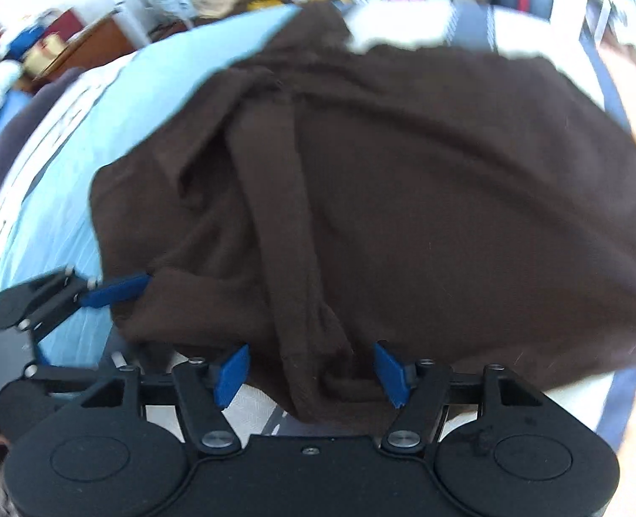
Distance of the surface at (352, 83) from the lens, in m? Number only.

0.220

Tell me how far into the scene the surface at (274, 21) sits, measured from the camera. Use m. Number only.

0.380

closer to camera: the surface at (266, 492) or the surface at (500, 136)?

surface at (266, 492)

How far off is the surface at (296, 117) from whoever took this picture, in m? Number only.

0.208

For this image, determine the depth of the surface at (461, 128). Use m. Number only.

0.184

